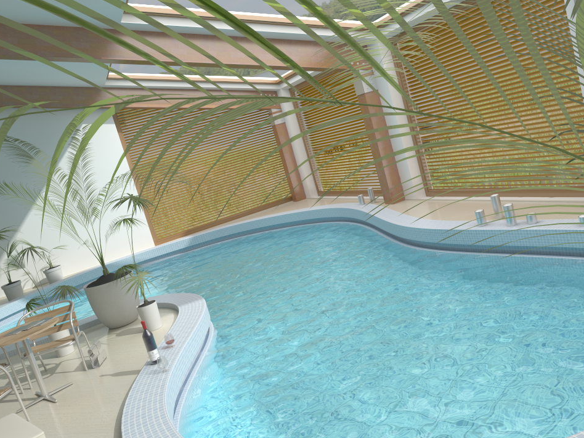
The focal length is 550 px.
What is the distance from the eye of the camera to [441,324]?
513 cm

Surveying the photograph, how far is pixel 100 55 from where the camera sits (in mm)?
8567

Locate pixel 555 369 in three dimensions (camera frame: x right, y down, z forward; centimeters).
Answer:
(187, 106, 385)

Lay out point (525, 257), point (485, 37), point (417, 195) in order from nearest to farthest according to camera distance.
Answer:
point (525, 257)
point (485, 37)
point (417, 195)

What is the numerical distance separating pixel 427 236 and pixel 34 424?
525cm

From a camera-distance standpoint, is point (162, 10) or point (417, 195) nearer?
point (162, 10)

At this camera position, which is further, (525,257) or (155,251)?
(155,251)

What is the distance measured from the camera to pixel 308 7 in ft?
1.25

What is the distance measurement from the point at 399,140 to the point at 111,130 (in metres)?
7.41

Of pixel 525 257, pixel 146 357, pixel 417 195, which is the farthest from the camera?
pixel 417 195

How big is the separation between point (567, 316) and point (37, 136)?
40.2 feet

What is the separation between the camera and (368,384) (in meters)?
4.40

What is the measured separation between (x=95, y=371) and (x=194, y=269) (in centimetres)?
536

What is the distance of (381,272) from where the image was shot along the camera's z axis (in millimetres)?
7313

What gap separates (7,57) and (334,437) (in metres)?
7.49

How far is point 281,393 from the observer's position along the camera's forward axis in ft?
15.3

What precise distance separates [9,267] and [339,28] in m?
14.3

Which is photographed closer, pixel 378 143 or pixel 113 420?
pixel 113 420

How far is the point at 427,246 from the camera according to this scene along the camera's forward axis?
7.87 m

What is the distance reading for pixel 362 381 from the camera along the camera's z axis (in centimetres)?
448

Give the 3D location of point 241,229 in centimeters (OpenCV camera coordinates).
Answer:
(-124, 26, 1350)

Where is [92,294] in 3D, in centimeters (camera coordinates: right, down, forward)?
(-260, 99, 713)

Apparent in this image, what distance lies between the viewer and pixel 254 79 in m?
14.2
